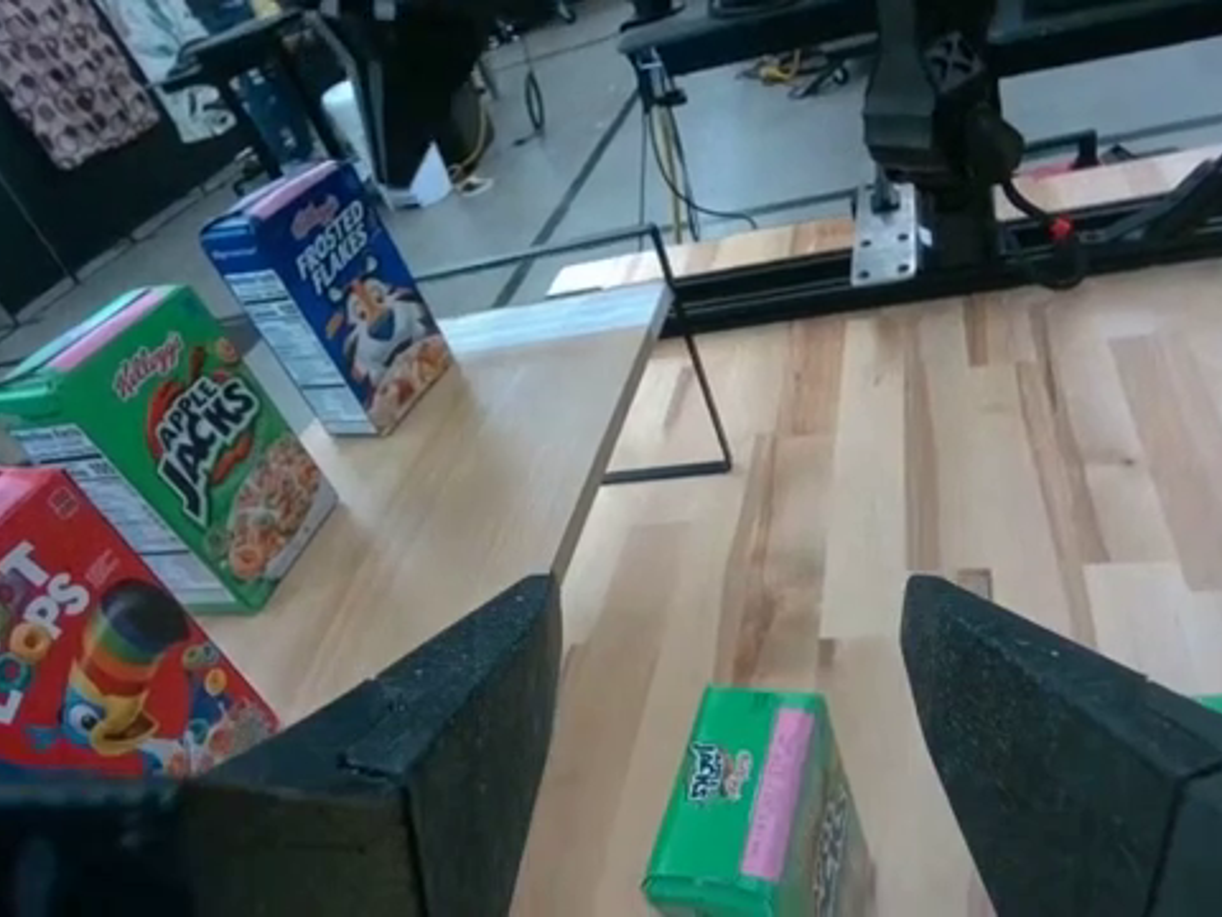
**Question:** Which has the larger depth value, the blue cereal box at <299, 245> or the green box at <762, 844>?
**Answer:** The blue cereal box is deeper.

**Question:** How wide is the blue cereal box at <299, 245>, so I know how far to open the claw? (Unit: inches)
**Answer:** I'd put it at 3.2 in.

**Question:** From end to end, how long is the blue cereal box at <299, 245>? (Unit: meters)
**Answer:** 0.128 m or so.

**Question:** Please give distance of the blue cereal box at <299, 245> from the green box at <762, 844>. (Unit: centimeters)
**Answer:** Roughly 32.8 cm in a straight line.

